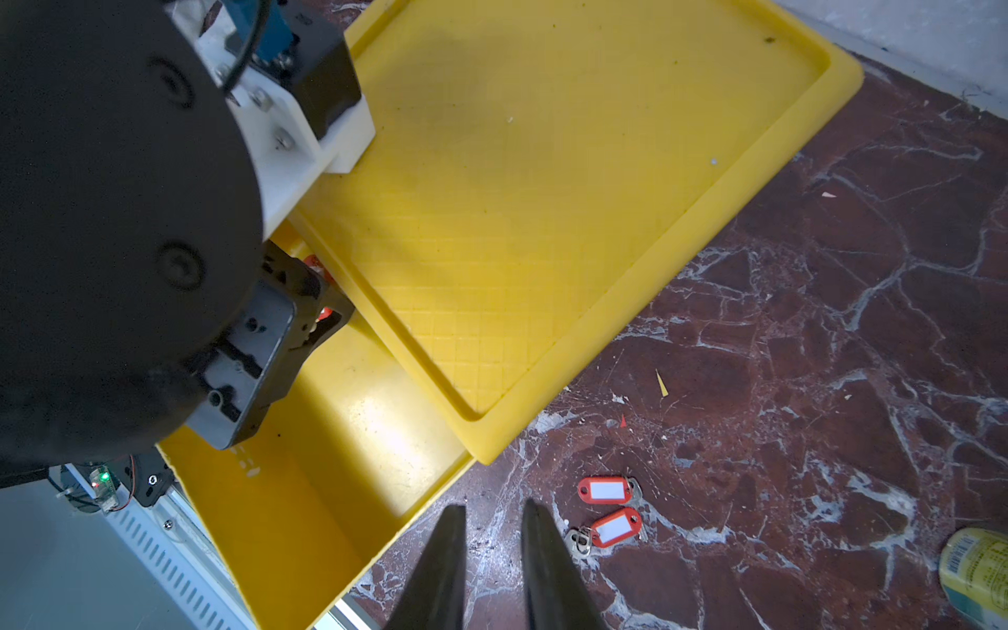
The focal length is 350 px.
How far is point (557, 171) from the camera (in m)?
0.150
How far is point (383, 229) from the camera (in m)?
0.160
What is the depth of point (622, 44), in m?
0.151
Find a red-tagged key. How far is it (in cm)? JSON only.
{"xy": [621, 526], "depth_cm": 32.9}
